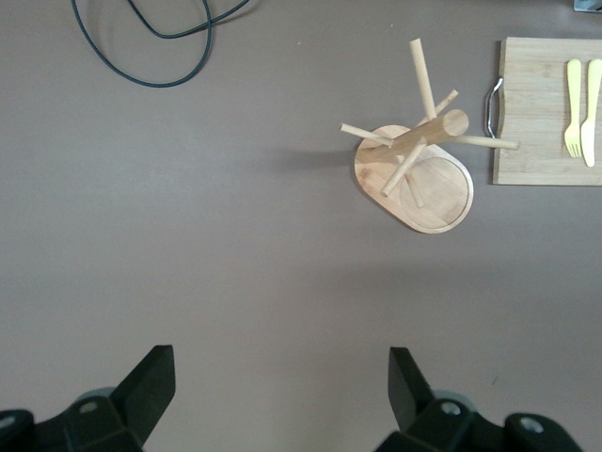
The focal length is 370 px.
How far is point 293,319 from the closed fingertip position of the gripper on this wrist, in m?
0.482

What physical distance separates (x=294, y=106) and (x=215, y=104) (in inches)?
5.09

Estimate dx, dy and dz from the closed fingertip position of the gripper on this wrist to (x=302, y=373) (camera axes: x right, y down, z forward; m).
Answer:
(0.007, 0.192, 0.483)

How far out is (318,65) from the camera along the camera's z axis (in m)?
0.597

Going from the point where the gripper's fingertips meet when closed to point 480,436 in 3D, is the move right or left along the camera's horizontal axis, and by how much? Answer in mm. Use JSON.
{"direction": "right", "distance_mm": 59}

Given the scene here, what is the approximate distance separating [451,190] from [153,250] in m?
0.515

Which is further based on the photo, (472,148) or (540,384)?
(540,384)

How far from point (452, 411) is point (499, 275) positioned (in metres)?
0.625

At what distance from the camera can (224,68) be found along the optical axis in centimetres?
59.0

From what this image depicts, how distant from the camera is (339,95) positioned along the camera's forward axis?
0.603 meters

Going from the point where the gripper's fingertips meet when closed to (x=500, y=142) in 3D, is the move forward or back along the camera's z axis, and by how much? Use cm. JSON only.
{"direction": "forward", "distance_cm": 20.6}

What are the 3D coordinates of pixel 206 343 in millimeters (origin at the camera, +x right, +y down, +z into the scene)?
(-170, 197, 633)

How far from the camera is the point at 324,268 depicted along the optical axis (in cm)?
63.1

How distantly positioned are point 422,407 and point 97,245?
0.627 meters

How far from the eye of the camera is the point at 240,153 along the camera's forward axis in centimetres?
60.5

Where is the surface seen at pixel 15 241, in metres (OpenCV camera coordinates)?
(-0.479, 0.019, 0.599)

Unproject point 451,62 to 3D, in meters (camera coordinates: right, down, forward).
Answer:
(0.248, -0.280, 0.606)

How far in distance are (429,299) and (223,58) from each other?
0.537m

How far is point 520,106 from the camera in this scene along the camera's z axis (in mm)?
602

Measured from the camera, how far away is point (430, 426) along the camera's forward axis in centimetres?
9.7

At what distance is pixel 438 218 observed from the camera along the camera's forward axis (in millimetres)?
622

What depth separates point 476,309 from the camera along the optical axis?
2.135 feet

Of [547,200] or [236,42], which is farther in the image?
[547,200]

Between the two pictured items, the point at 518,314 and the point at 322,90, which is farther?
the point at 518,314

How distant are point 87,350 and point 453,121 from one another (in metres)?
0.665
